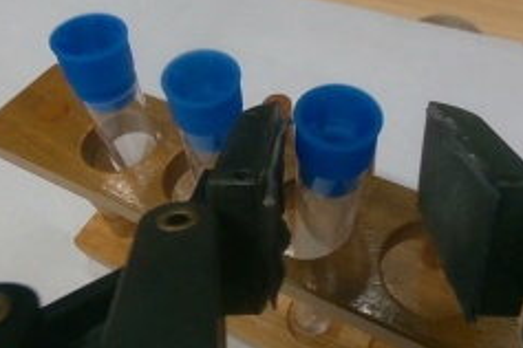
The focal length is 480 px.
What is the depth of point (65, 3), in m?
0.342
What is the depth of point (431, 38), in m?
0.286
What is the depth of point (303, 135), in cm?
7.5
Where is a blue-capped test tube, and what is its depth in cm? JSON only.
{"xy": [91, 47], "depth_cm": 10.8}
